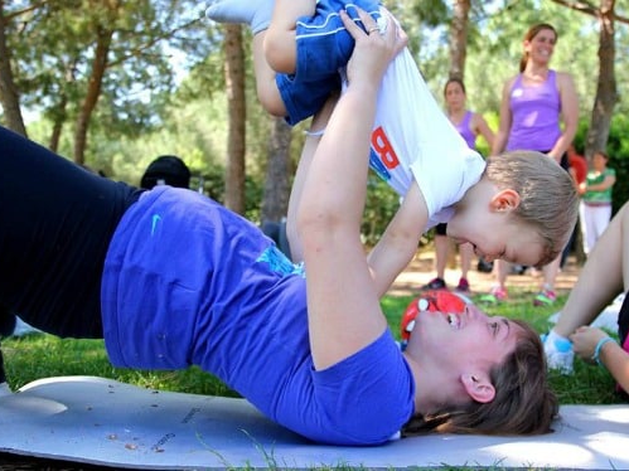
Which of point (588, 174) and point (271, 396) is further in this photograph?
point (588, 174)

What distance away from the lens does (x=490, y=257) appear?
2435 millimetres

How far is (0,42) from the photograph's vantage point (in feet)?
35.0

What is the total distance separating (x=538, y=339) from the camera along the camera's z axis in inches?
89.4

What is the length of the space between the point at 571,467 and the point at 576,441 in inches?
11.5

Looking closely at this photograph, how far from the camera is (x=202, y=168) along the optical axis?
25123 millimetres

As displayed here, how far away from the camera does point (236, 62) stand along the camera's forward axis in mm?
11147

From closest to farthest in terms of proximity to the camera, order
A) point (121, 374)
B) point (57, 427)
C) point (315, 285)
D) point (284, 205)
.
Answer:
point (315, 285) < point (57, 427) < point (121, 374) < point (284, 205)

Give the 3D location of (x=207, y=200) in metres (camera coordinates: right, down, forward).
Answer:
(-0.31, -0.10, 2.20)

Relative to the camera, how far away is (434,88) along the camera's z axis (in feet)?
85.4

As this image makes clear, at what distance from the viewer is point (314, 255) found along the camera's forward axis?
1.82 metres

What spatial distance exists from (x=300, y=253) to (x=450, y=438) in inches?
34.6

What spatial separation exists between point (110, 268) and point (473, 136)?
19.1ft

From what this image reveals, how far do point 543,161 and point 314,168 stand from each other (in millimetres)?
908

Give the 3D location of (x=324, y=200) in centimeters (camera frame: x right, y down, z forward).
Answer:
(2, -8, 183)

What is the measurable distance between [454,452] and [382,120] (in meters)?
1.05

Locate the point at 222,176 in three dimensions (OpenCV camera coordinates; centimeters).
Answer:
(-273, -174, 2264)

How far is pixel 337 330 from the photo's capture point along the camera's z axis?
6.03 feet

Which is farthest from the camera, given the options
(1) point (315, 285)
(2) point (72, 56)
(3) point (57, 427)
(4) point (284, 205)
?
(2) point (72, 56)

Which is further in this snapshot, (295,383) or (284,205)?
(284,205)

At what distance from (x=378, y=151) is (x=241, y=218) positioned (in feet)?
1.77

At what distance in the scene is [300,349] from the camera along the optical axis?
1.99m
